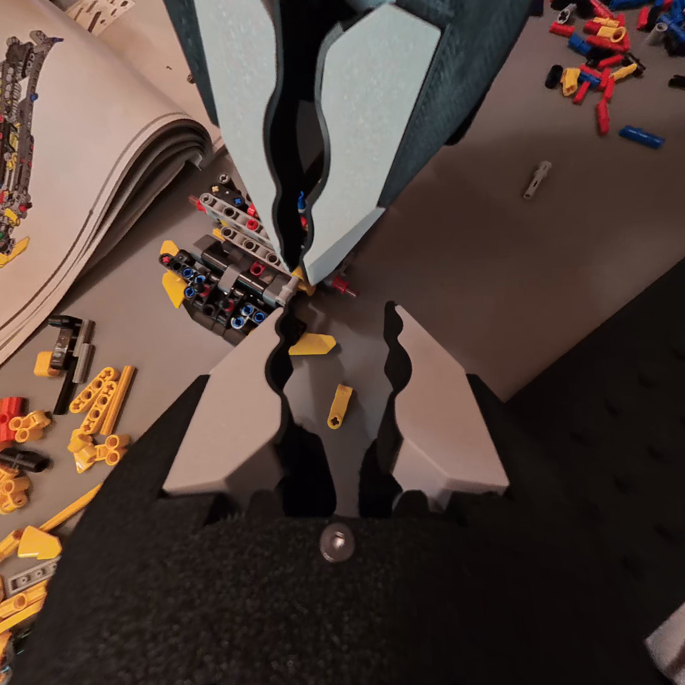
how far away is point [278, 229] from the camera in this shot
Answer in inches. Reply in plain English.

Maybe 4.6 inches.

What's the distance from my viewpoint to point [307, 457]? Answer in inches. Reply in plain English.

It's roughly 6.1 inches from the lens.

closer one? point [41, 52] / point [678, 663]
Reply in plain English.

Should be point [678, 663].

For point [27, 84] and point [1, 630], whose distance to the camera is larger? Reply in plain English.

Point [27, 84], by depth.

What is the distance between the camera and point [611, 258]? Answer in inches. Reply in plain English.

6.6 inches, roughly.

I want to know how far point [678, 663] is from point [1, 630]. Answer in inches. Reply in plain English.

Straight line: 12.2 inches.

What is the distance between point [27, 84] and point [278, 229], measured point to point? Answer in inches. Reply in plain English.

My estimate is 8.3 inches.

